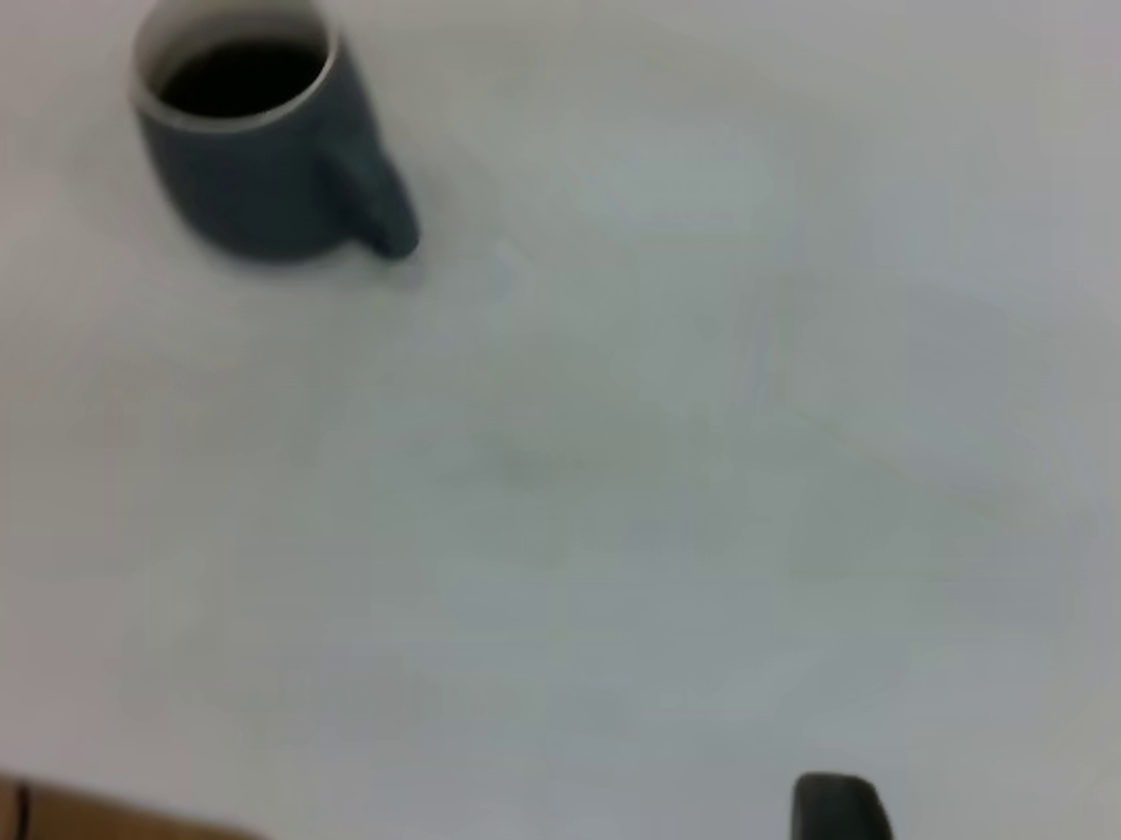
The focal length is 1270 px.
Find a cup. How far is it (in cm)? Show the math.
Position in the image: (258, 130)
Edge pixels: (159, 179), (365, 95)
Size in the image = sqrt((365 - 159)**2 + (179 - 95)**2) = 222 px
Physical size ~ 9.4 cm
Distance from the camera = focal length * physical size / size in the image = 1270 * 9.4 / 222 = 53.8 cm
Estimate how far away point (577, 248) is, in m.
0.591
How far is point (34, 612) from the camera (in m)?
0.516
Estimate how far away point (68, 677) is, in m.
0.506
